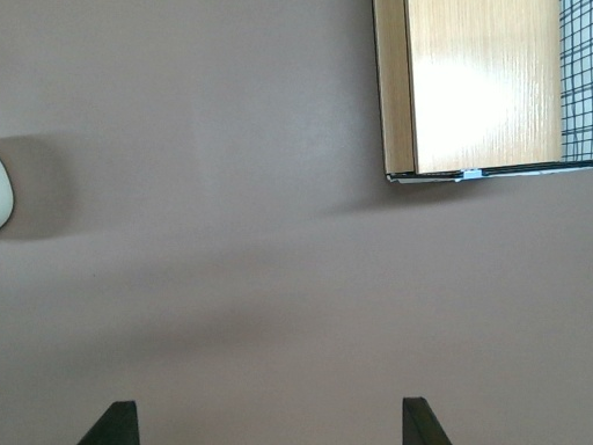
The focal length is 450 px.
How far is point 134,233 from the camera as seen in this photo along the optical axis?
2.045 ft

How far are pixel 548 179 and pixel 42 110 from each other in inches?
27.77

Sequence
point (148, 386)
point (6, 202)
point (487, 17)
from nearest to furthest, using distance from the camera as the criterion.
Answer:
point (487, 17) < point (6, 202) < point (148, 386)

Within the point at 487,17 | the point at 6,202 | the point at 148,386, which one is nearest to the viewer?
the point at 487,17

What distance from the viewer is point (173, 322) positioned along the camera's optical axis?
63.9 centimetres

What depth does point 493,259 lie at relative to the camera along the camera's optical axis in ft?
2.111

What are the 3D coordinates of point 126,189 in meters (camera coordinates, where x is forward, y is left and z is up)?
(0.616, 0.233, 0.045)

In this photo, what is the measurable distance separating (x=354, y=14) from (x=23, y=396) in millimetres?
717

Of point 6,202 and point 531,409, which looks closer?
point 6,202

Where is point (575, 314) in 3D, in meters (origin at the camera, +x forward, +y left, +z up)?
(0.657, -0.420, -0.139)

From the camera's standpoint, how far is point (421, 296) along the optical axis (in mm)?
646

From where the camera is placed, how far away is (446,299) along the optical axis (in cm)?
64.8

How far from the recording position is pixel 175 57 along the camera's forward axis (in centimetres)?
60.0

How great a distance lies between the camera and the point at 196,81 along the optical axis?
604 mm

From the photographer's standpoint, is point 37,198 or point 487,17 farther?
point 37,198

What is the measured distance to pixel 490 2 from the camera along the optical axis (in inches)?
17.90

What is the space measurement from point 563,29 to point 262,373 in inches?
22.30

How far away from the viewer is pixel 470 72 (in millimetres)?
461

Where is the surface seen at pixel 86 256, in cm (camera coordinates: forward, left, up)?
(62.5, 29.4, -4.8)

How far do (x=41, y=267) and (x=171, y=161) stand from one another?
0.238 meters

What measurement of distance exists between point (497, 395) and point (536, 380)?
6.5 centimetres

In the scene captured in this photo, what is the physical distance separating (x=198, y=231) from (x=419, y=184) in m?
0.317

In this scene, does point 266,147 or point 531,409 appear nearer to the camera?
point 266,147
